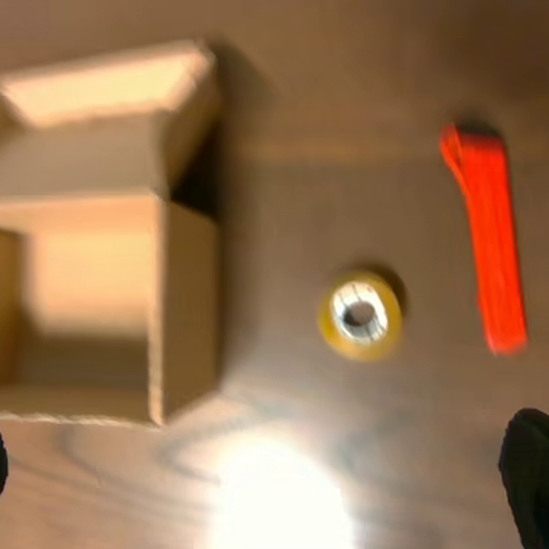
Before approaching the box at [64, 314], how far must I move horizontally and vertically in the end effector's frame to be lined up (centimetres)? left: 15.0cm, down: 13.8cm
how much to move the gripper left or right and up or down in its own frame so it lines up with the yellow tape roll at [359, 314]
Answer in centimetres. right: 8.4cm, down: 10.2cm
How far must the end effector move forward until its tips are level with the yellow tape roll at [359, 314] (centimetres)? 23.5cm
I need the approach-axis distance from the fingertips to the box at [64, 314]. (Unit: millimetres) 297mm
